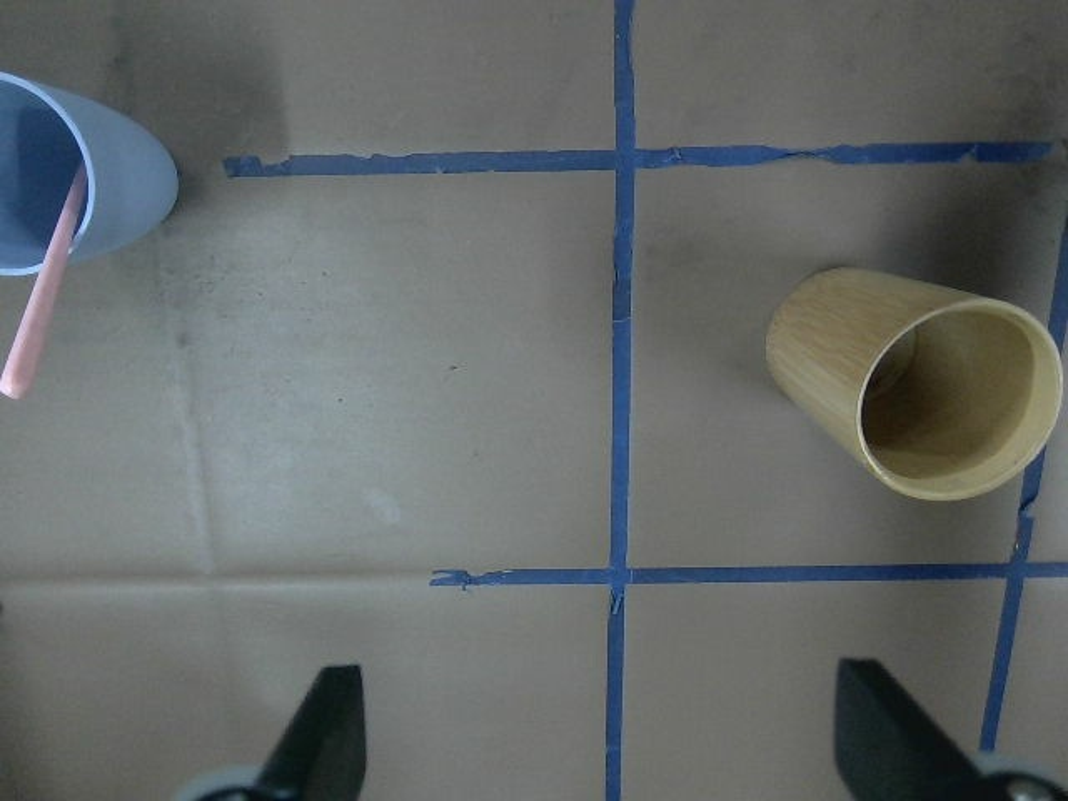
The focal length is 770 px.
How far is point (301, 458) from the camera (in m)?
0.44
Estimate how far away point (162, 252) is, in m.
0.41
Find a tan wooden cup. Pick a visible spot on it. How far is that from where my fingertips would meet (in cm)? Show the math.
Where the fingertips would meet: at (596, 685), depth ≈ 16.0 cm
Tan wooden cup: at (916, 384), depth ≈ 40.7 cm
Ahead = object depth - fingertip depth = 40.7 - 16.0 = 24.7 cm
Right of the fingertips ≈ 18.6 cm
Down from the fingertips ≈ -6.6 cm
Distance = sqrt(ahead^2 + right^2 + down^2) = sqrt(24.7^2 + 18.6^2 + (-6.6)^2) = 31.6 cm
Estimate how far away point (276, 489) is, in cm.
44.9
